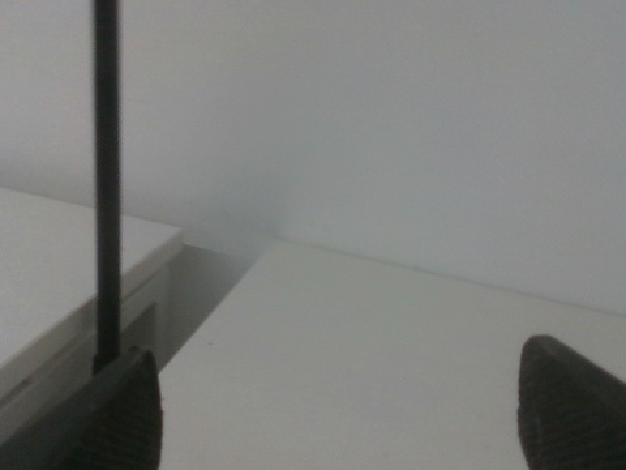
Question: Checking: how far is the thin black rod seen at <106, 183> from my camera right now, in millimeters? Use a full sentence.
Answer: The distance from the camera to the thin black rod seen at <106, 183> comes out to 464 mm.

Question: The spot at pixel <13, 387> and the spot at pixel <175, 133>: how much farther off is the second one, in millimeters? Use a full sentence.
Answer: The range offset of the spot at pixel <175, 133> beyond the spot at pixel <13, 387> is 261 mm.

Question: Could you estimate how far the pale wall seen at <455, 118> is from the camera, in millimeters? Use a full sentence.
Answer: Judging by eye, the pale wall seen at <455, 118> is 612 mm from the camera.

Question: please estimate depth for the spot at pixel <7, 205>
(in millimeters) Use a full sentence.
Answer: Measured from the camera, the spot at pixel <7, 205> is 701 mm away.

